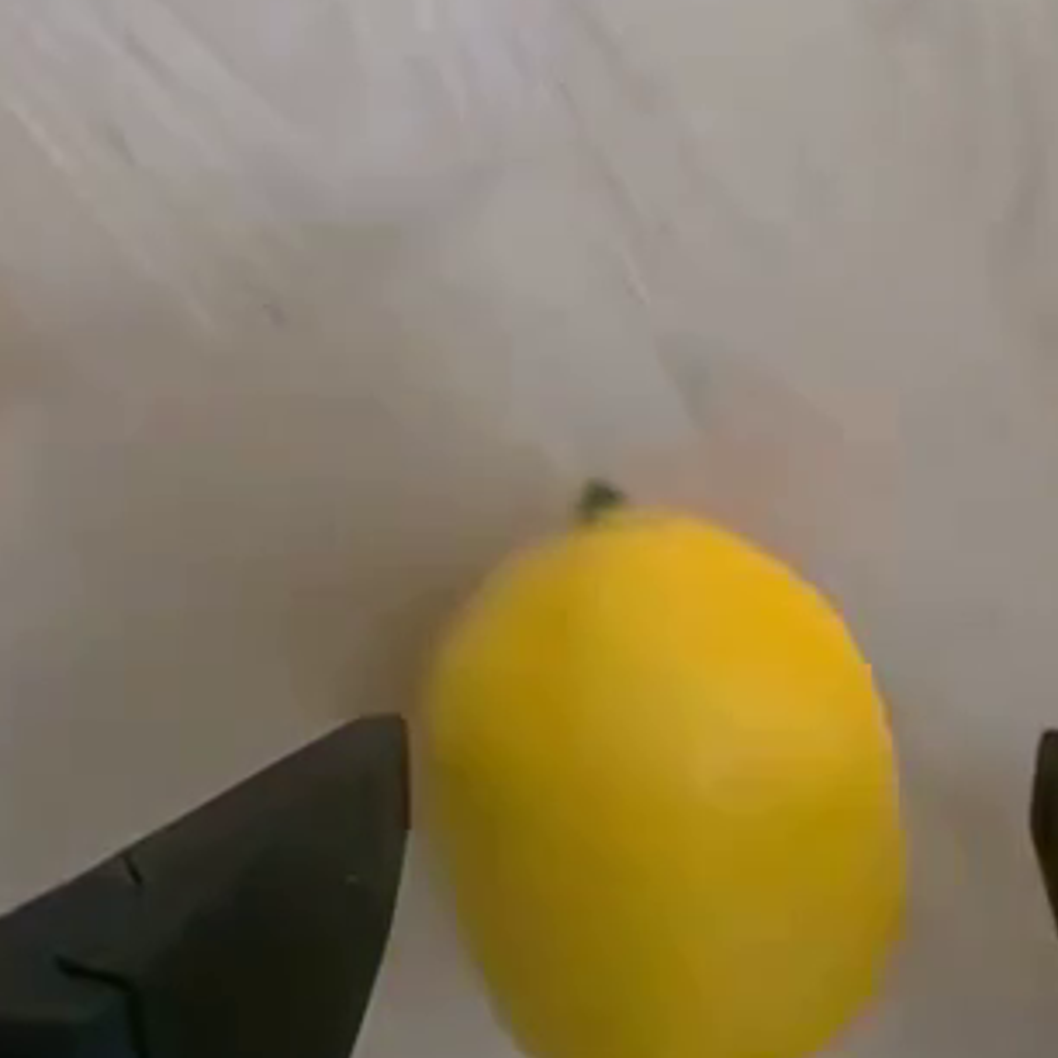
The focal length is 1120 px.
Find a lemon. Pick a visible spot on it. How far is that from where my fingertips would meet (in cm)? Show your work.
Where the fingertips would meet: pixel (737, 762), depth ~ 10.9 cm
Lemon: pixel (665, 790), depth ~ 11.4 cm
Ahead = object depth - fingertip depth = 11.4 - 10.9 = 0.5 cm
Right of the fingertips ~ -0.7 cm
Down from the fingertips ~ 0.4 cm
Total distance = sqrt(ahead**2 + right**2 + down**2) = sqrt(0.5**2 + (-0.7)**2 + 0.4**2) = 0.9 cm
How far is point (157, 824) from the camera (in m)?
0.149
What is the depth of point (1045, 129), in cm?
16.0
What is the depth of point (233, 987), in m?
0.068
